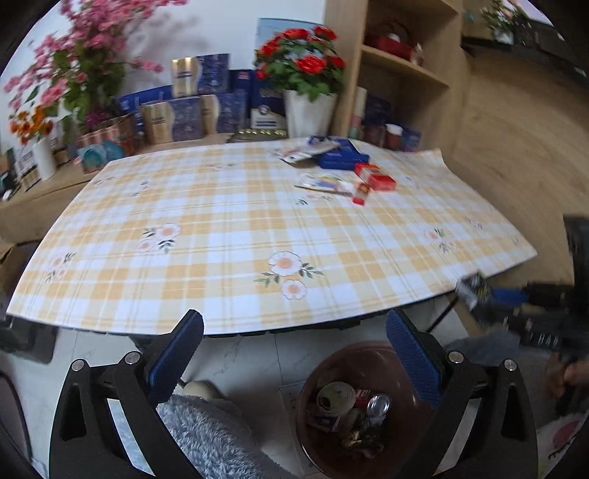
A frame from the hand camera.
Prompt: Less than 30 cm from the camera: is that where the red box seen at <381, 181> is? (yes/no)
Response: No

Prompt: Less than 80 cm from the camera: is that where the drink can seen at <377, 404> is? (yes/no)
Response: Yes

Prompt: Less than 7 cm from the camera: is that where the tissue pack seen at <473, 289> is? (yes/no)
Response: No

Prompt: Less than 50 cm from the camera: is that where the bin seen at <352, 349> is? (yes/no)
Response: Yes

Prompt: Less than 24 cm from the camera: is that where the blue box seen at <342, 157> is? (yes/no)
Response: No

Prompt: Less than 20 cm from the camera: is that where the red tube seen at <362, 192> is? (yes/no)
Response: No

